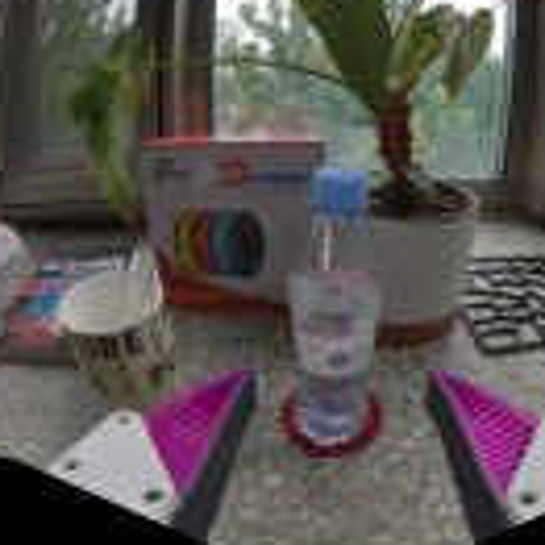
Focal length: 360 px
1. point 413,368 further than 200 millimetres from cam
yes
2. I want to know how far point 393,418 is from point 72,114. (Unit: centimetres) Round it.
42 centimetres
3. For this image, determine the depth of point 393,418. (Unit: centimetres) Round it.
30 centimetres
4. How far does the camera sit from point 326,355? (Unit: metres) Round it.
0.22 metres
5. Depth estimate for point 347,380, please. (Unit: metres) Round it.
0.23 metres
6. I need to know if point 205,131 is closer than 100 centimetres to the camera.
yes
